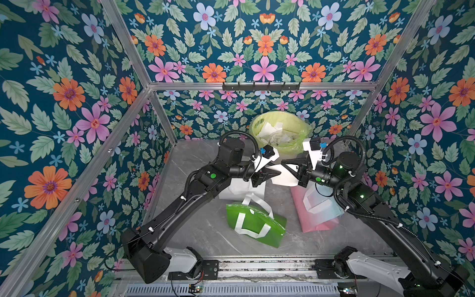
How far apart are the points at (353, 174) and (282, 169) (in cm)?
21.3
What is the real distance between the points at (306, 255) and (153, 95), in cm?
110.0
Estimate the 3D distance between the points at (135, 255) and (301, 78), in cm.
97.5
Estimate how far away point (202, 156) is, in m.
1.15
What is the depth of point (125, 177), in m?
0.81
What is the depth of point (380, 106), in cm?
95.8
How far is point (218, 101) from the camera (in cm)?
103.8
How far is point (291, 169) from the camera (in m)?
0.59
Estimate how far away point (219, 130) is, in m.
1.20
